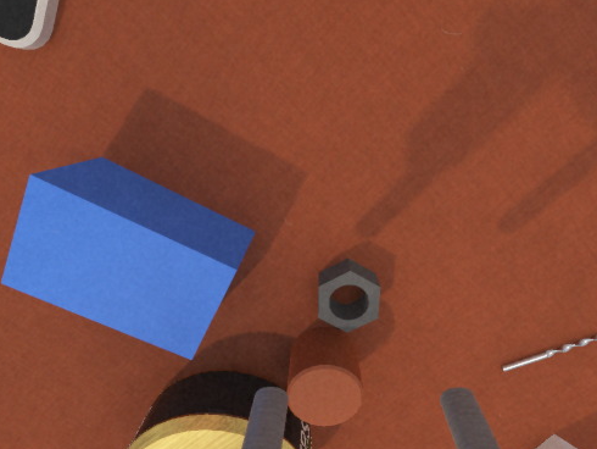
From the lens, the point at <66, 240> is about 12.0 cm away.
The block located at <124, 253> lies at a distance from the cylinder located at <324, 377> of about 8.8 cm.
The camera depth at the block located at <124, 253> is 12.0 cm.
The nut located at <352, 310> lies at a distance from the point at <98, 95> of about 13.2 cm.
From the lens, the point at <98, 95> is about 14.4 cm away.
